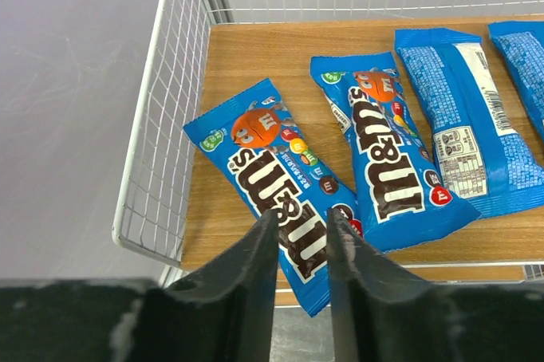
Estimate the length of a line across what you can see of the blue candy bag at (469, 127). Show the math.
Real size ≈ 13.8 cm
Edges: (422, 29), (511, 212)
Size in pixels = √((511 - 422)² + (212 - 29)²) = 203 px
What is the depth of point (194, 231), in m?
0.206
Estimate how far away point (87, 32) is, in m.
0.347
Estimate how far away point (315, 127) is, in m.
0.232
